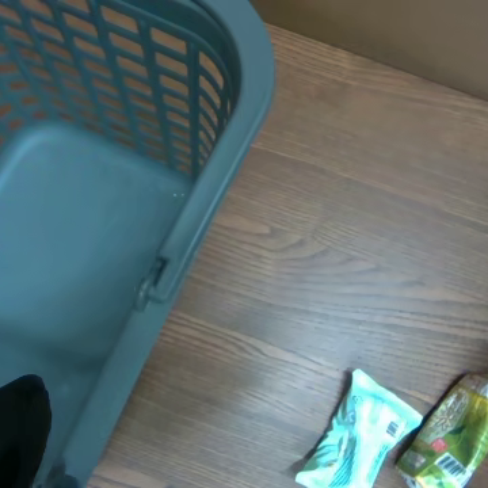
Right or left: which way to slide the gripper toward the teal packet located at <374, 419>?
Right for the teal packet located at <374, 419>.
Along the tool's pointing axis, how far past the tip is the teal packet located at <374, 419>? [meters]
The teal packet located at <374, 419> is 0.246 m ahead.
